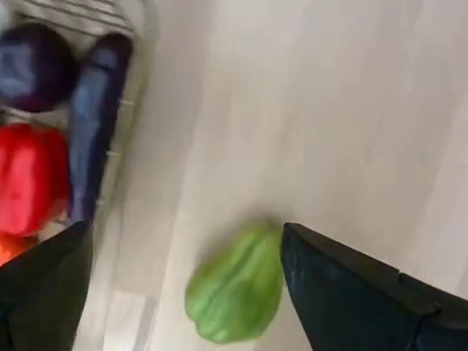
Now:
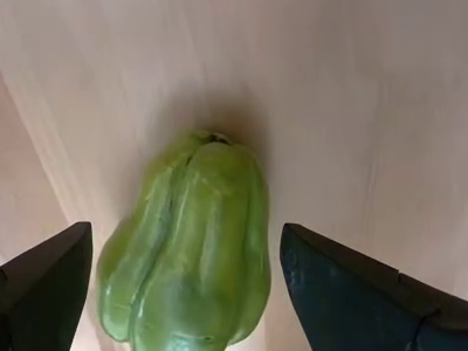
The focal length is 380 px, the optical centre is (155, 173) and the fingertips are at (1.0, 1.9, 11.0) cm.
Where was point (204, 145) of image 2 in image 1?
[272, 228]
